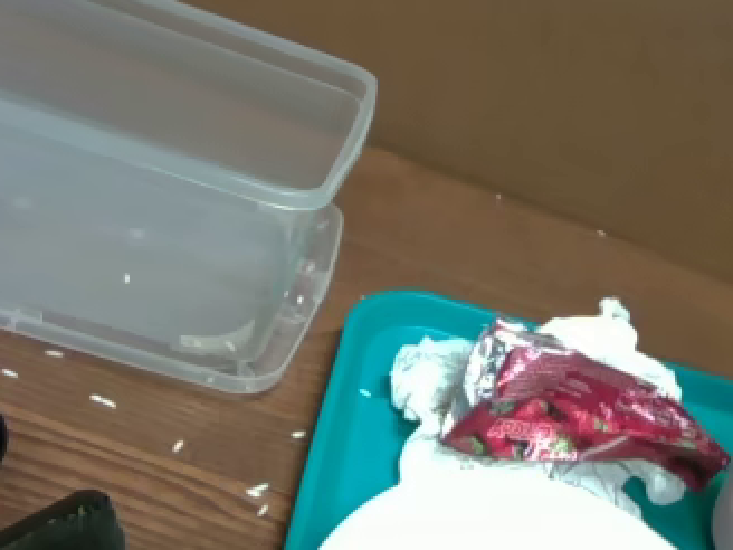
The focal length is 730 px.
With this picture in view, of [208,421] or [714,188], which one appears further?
[714,188]

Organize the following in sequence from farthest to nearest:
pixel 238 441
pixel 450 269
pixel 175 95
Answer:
pixel 450 269
pixel 175 95
pixel 238 441

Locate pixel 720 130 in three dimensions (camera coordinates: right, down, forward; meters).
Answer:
(0.282, -0.115, 0.543)

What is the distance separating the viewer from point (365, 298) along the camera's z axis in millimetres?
434

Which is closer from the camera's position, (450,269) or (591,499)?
(591,499)

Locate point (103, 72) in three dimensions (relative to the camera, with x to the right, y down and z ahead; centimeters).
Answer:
(-15.0, -11.8, 44.6)

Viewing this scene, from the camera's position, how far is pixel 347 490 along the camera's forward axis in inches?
11.97

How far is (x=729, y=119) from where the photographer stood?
537 mm

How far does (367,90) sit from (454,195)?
0.620 feet

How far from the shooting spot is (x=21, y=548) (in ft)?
0.266

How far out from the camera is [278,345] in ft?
1.201

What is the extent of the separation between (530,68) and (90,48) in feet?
1.015

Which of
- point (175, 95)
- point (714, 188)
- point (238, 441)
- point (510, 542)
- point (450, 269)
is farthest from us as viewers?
point (714, 188)

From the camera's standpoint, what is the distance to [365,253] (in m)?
0.472

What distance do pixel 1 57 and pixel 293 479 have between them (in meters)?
0.313

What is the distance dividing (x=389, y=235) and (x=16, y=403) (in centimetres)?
25.9

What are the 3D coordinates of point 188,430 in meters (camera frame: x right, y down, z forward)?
(-0.072, 0.065, 0.316)

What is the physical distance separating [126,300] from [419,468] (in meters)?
0.153

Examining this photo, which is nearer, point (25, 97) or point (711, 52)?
point (25, 97)

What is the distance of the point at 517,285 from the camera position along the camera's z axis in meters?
0.492

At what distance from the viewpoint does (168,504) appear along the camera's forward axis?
284mm

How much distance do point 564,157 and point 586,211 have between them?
53 mm

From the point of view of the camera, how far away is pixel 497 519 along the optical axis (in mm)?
292
